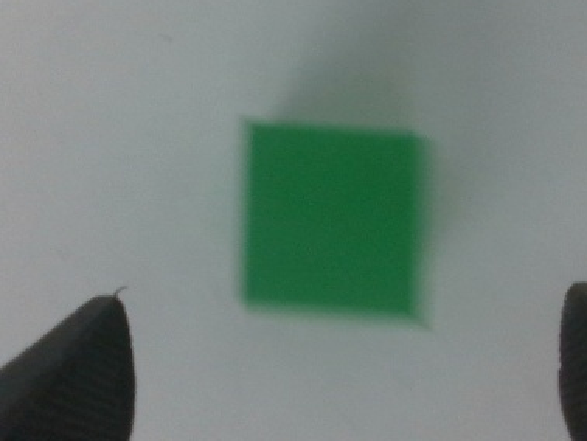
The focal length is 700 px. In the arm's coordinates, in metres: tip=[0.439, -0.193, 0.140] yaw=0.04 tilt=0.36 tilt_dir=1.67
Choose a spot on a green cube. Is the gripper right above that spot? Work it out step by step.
Green cube: at (334, 177)
Where the gripper would land: (350, 245)
Gap right in the image ~ -0.004 m
Gap up in the image ~ 0.021 m
Image right, in the arm's axes = (cos(yaw), sin(yaw)) = (cos(0.04), sin(0.04)) = (0.999, 0.040)
Image up, in the arm's axes = (-sin(yaw), cos(yaw)) = (-0.040, 0.999)
Move = gap right * image right + gap up * image up = -0.004 * (0.999, 0.040) + 0.021 * (-0.040, 0.999) = (-0.005, 0.021) m
Goal = tip + move = (0.439, -0.193) + (-0.005, 0.021) = (0.434, -0.172) m
Distance to move = sqrt((-0.005)**2 + 0.021**2) = 0.022 m
Lined up (within 0.02 m)? 0.022 >= 0.02, so no
